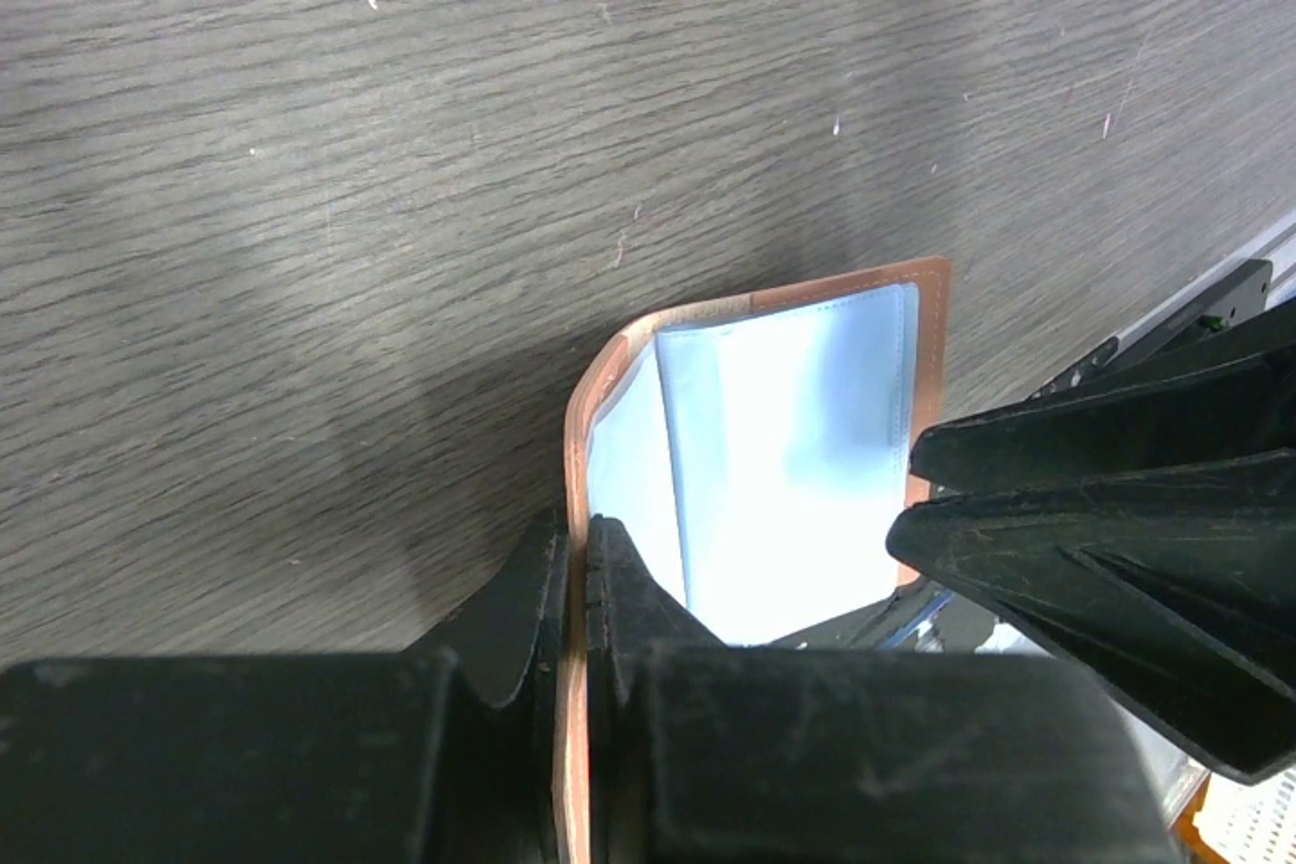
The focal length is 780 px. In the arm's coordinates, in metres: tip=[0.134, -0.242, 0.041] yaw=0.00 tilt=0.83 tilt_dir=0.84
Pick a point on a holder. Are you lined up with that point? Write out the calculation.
Holder: at (778, 450)
Going straight down, the gripper lands at: (490, 485)
Offset right in the picture ≈ 0.075 m
Offset up in the picture ≈ -0.001 m
Picture right, in the arm's axes = (cos(yaw), sin(yaw)) = (cos(0.00), sin(0.00)) = (1.000, 0.000)
Picture up, in the arm's axes = (-sin(yaw), cos(yaw)) = (0.000, 1.000)
Move = offset right · picture right + offset up · picture up = 0.075 · (1.000, 0.000) + (-0.001) · (0.000, 1.000) = (0.075, -0.001) m
New position = tip + move = (0.134, -0.242) + (0.075, -0.001) = (0.209, -0.243) m
Distance to move = √(0.075² + (-0.001)²) = 0.075 m
Lined up (within 0.02 m)? 0.075 ≥ 0.02, so no
